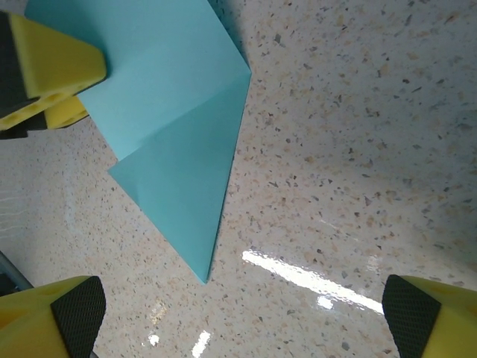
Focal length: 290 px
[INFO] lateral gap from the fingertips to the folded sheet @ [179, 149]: left 37 millimetres
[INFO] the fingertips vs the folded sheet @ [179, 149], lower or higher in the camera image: lower
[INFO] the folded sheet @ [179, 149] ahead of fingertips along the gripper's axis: 91 millimetres
